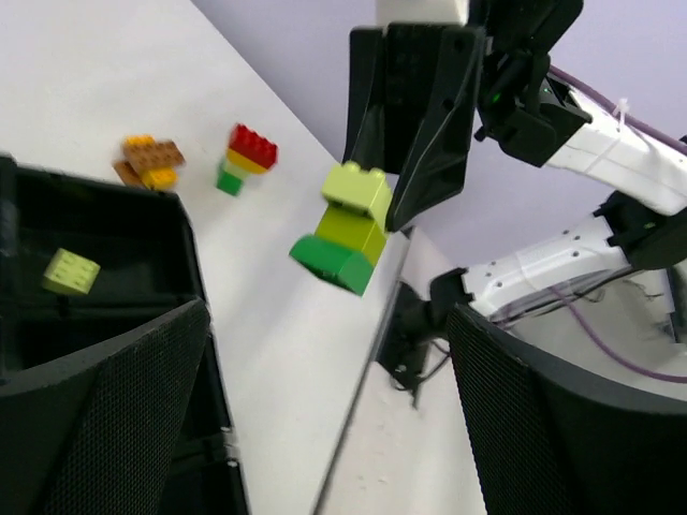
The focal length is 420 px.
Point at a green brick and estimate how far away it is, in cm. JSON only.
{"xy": [345, 267], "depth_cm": 21.9}
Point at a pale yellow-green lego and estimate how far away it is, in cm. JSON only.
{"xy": [359, 190], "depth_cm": 22.2}
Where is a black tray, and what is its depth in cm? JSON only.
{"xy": [134, 231], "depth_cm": 43.6}
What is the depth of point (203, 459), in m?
0.315
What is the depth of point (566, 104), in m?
0.358
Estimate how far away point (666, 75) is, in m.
0.640
